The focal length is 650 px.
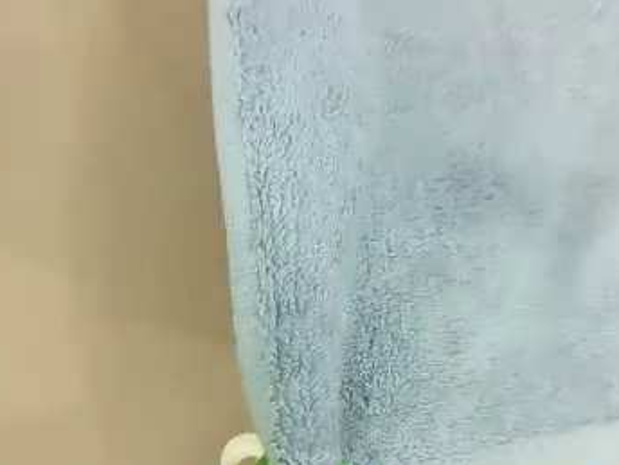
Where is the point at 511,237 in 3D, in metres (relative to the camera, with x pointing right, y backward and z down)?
(0.055, -0.173, 0.001)

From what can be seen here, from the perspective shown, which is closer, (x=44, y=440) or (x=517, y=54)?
(x=517, y=54)

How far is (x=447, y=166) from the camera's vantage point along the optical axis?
16.8 cm

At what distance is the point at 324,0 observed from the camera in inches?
6.08

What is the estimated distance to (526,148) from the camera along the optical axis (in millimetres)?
169

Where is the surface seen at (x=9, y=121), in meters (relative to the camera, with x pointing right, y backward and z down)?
(-0.090, -0.183, -0.035)

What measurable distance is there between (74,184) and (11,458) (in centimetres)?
10.2

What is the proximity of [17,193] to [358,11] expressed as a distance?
0.375ft

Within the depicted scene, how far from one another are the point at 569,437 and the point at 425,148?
0.339 ft

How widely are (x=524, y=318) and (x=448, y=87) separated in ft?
0.22

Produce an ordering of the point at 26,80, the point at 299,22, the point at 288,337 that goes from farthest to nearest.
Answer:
the point at 26,80
the point at 299,22
the point at 288,337

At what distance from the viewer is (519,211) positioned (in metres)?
0.17

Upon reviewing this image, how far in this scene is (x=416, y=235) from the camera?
0.17m

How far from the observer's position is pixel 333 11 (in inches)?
6.12

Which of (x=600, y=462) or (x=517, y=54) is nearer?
(x=517, y=54)

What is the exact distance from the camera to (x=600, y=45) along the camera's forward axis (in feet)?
0.54

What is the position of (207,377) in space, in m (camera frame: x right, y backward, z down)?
(-0.032, -0.202, 0.046)

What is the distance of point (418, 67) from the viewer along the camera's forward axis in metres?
0.16

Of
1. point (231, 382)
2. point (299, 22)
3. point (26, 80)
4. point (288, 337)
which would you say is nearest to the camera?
point (288, 337)

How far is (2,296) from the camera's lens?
194mm

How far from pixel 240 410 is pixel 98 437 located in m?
0.05

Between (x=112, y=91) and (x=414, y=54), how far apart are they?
0.09 metres
